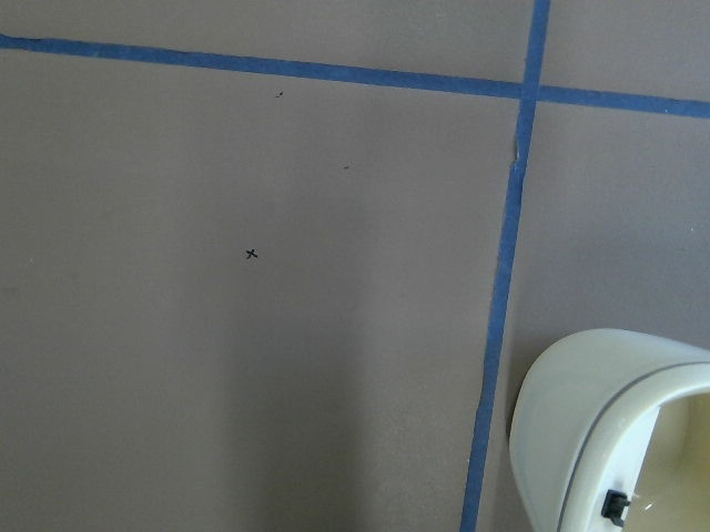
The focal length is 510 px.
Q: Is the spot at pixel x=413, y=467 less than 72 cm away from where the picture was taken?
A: yes
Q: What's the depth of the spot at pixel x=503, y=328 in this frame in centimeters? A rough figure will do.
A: 34
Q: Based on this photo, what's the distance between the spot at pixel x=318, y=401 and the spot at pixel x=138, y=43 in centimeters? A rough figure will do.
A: 27
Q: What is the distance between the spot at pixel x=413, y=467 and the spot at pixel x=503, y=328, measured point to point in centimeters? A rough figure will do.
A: 11
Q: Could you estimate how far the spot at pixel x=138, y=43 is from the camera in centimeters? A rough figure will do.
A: 34
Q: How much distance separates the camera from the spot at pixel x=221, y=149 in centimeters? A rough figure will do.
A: 34
